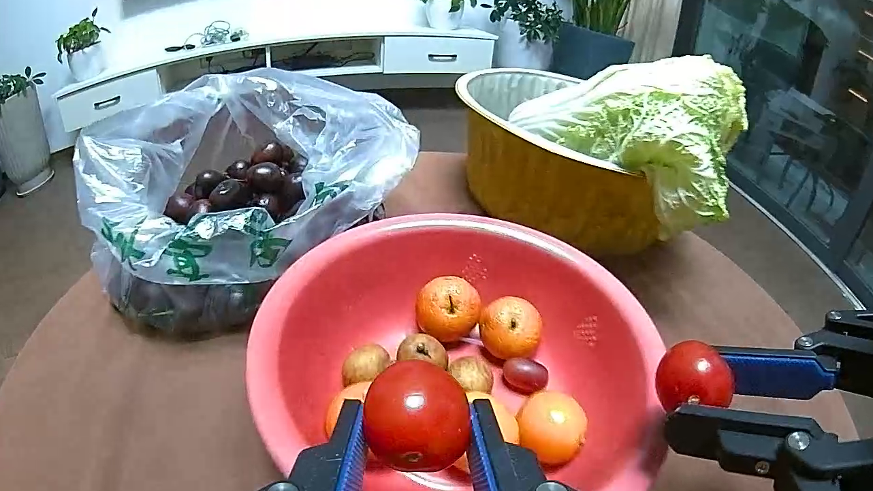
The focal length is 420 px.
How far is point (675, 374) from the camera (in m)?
0.123
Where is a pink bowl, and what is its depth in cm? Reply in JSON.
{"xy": [361, 287], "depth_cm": 23.6}
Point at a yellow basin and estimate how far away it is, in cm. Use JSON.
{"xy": [544, 191], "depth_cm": 30.2}
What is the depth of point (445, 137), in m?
1.685
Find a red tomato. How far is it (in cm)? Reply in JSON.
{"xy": [417, 422], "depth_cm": 10.2}
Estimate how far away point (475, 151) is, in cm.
34.6
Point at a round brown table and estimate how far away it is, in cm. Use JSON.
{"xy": [107, 413], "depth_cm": 19.5}
